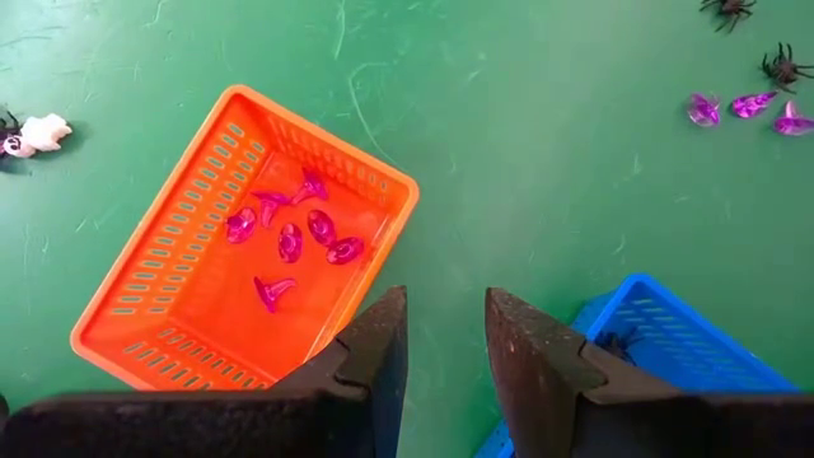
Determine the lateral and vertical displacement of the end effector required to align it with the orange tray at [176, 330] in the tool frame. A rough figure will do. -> 15 centimetres to the left, then 8 centimetres down
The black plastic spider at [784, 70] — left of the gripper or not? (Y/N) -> N
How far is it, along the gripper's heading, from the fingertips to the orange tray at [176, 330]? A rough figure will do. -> 11 centimetres
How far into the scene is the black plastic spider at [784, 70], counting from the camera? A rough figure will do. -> 27 centimetres
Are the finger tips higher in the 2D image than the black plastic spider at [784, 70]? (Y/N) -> N
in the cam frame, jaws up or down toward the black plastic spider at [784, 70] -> up
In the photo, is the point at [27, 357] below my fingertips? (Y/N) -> Y
